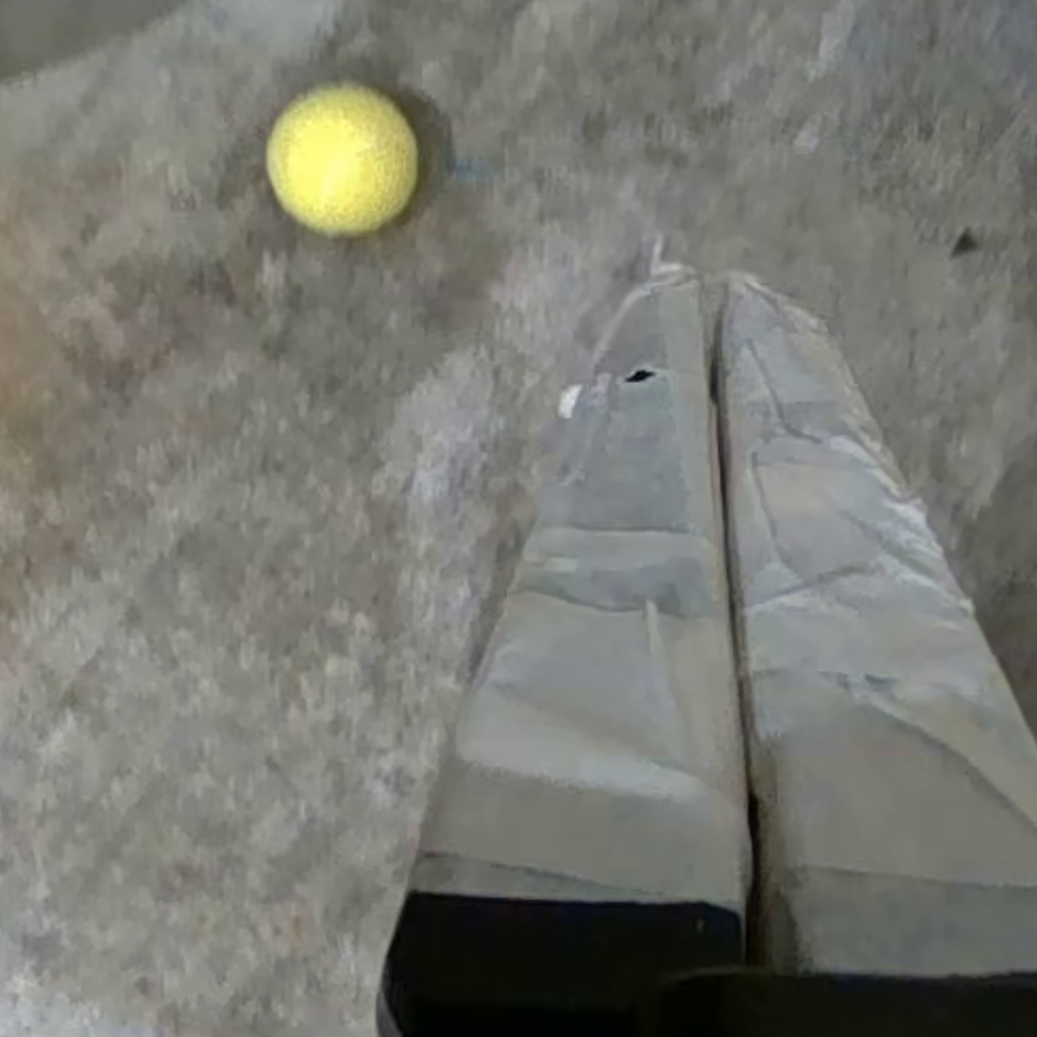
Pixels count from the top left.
For the tennis ball located at (345, 138), the width is 6.5 centimeters.
From the look of it, the tennis ball located at (345, 138) is 59.4 centimeters from the camera.
